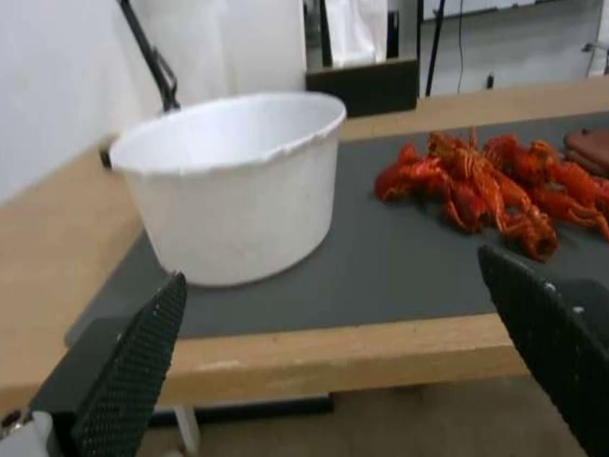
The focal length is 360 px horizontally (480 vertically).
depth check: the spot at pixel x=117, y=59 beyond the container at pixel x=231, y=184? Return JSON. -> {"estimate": true}
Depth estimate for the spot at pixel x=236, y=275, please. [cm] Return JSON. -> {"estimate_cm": 32.6}
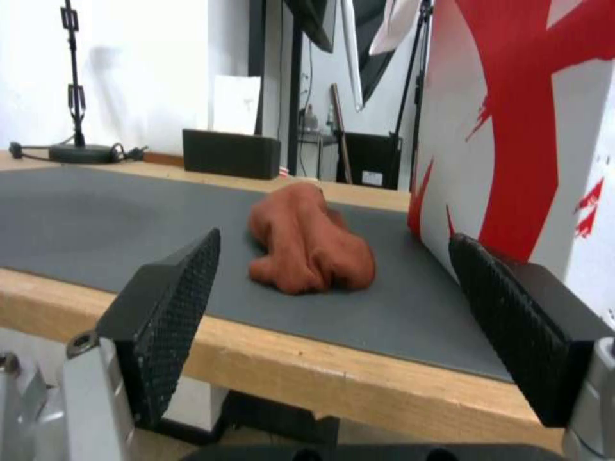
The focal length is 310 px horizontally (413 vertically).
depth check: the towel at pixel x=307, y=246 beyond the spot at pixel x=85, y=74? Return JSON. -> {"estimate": false}
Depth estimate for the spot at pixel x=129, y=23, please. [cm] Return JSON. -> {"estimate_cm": 87.9}
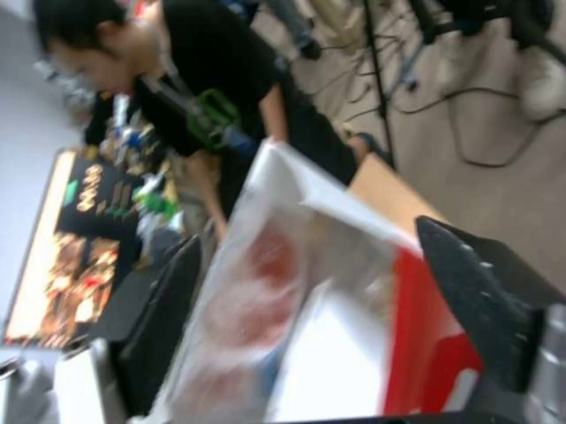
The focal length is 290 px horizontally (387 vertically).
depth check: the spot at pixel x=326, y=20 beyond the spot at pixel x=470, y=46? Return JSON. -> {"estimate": true}
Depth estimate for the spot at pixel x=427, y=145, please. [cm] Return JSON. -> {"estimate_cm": 134.4}
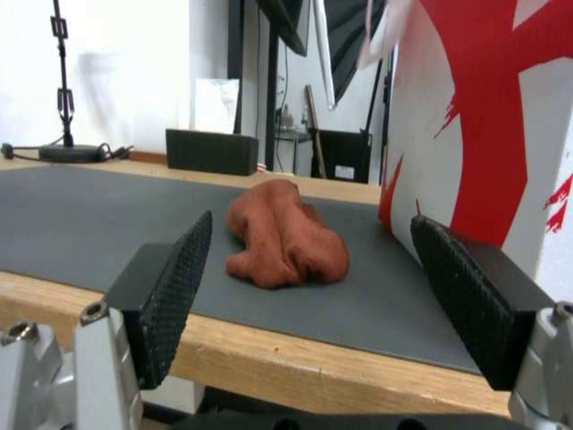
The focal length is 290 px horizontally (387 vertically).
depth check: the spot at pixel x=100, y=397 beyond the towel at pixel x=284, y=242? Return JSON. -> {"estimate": false}
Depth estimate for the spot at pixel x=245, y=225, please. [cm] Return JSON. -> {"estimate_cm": 29.1}
